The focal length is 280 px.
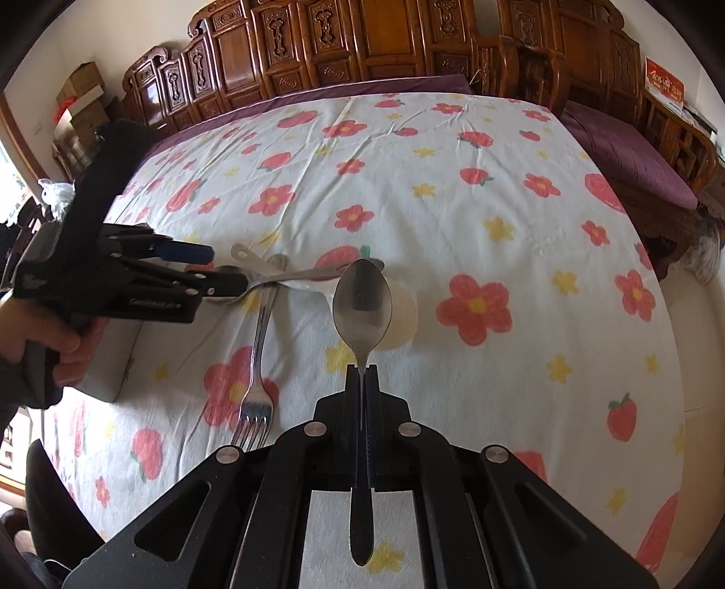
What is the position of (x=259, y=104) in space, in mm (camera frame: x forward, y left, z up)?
(925, 443, 878)

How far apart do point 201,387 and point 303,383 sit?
90 mm

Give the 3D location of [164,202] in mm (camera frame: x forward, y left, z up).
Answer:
(376, 345, 181)

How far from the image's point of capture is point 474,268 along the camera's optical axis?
0.662ft

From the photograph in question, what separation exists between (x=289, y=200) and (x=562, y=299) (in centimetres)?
28.1

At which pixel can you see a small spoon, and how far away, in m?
[363, 304], 0.145 m

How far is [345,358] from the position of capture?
0.184 meters

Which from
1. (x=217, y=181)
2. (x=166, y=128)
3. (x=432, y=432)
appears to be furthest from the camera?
(x=166, y=128)

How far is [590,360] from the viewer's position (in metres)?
0.147

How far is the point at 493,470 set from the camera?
5.8 centimetres

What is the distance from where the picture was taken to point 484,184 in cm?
25.1

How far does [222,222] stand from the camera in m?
0.292

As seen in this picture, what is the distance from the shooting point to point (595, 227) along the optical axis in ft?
0.663

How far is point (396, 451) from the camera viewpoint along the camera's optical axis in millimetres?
75

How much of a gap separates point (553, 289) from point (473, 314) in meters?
0.074

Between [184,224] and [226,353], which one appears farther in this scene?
[184,224]

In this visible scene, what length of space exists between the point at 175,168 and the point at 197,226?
1.047 feet

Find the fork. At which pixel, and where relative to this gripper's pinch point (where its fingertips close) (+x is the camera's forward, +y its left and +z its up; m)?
[258, 363], offset (0.062, 0.075, -0.005)

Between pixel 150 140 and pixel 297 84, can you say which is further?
pixel 150 140
